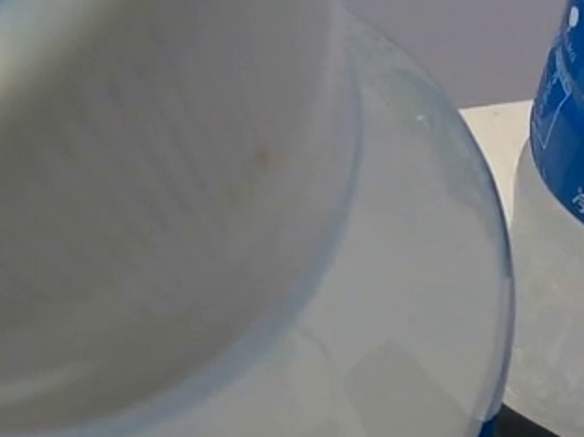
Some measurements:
is the spot at x=575, y=393 more distant from the lens than the spot at x=579, y=182
(Y/N)
Y
Which one is more in the foreground, the spot at x=568, y=253 or the spot at x=525, y=355?
the spot at x=568, y=253
How far away does the spot at x=443, y=2 sit from the point where this was shot, in meters? No need to be exact.
around 0.41 meters
Tell me how far it is between the spot at x=568, y=253 and the spot at x=525, y=355. [meters] No need to be exact.
around 0.05 meters
